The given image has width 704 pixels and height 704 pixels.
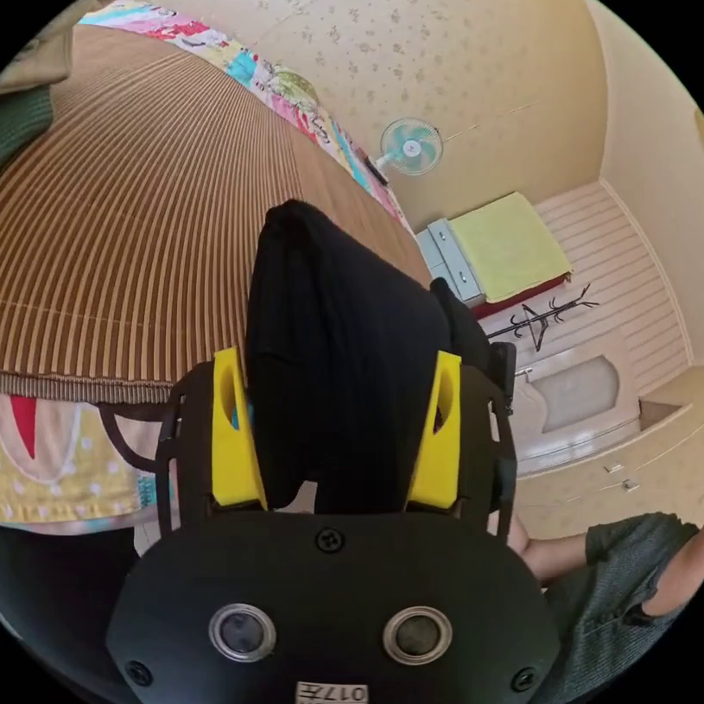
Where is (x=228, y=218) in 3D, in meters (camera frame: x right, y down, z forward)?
(-0.157, -0.172, 0.260)

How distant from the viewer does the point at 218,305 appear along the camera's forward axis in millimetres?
215

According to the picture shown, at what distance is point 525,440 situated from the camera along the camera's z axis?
2.119 meters

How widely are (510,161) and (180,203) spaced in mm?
2690

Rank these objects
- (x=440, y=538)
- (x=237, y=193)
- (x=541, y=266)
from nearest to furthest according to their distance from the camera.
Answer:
(x=440, y=538)
(x=237, y=193)
(x=541, y=266)

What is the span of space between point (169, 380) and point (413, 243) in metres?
1.413

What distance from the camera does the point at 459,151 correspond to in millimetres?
1515

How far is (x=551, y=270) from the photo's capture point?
5.878ft

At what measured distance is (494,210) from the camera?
206.1 cm

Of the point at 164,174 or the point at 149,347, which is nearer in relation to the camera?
the point at 149,347

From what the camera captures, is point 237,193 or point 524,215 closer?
point 237,193

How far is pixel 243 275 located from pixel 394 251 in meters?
0.769

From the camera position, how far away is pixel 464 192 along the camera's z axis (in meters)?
1.954

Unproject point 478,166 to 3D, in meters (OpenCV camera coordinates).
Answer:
(1.163, -1.664, 1.654)

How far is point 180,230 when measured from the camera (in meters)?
0.195

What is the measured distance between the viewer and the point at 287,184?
0.421 meters

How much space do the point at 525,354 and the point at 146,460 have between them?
2.832 metres

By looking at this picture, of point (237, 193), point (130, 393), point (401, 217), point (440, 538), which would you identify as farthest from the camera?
point (401, 217)

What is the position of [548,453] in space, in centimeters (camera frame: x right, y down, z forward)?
(208.6, 106.9, 196.2)

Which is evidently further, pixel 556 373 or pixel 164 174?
pixel 556 373

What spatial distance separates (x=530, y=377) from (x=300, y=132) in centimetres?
273.7

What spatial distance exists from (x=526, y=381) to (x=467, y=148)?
7.462 feet

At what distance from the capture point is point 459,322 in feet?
2.938
